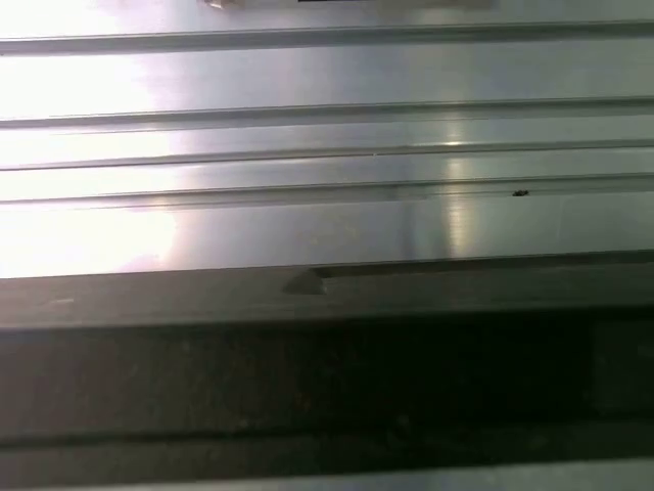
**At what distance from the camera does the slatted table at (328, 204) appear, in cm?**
Depth: 21.5 centimeters.

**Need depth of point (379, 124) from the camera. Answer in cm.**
Point (379, 124) sits about 20.9 centimeters away.

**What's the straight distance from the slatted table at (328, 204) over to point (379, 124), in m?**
It's about 0.049 meters.

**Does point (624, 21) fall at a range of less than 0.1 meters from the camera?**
no

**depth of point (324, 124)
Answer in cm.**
Approximately 20.9 centimeters.

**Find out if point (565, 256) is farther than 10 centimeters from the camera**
yes

